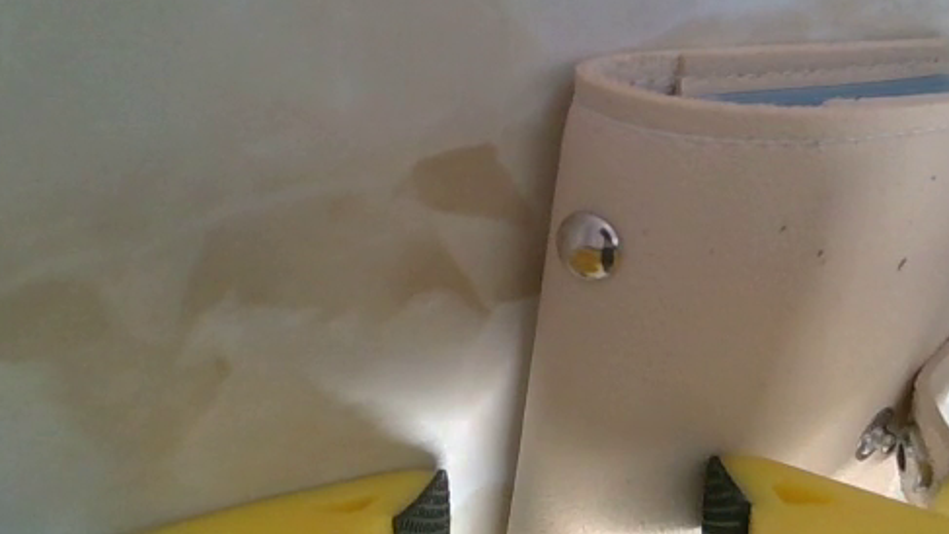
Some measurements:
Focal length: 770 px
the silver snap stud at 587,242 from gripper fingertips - 1.4 in.
